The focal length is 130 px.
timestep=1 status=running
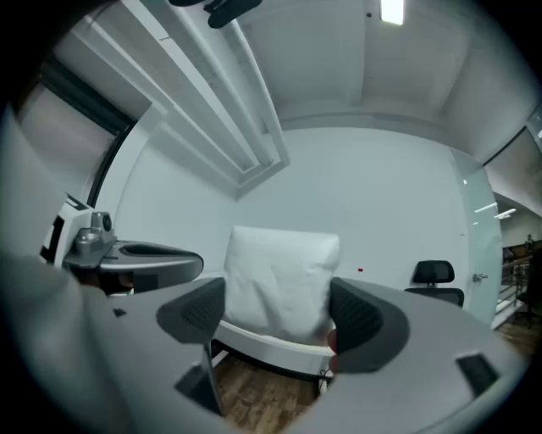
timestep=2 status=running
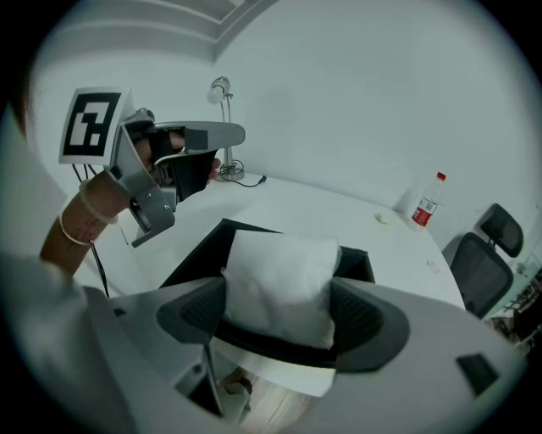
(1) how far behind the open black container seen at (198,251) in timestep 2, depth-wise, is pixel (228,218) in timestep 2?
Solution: about 22 centimetres
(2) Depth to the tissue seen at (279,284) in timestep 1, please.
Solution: about 7 centimetres
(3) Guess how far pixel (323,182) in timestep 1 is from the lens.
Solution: about 107 centimetres
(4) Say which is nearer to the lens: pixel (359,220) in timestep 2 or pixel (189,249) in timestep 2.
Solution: pixel (189,249) in timestep 2
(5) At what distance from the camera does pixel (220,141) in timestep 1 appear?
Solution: about 104 centimetres
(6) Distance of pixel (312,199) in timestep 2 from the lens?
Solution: about 46 centimetres
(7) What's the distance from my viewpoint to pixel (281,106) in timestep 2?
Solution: about 47 centimetres
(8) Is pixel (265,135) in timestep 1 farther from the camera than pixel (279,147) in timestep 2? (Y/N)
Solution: Y
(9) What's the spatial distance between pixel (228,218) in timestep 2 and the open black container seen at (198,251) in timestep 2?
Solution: about 22 centimetres
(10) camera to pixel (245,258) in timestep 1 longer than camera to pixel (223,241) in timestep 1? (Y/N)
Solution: N
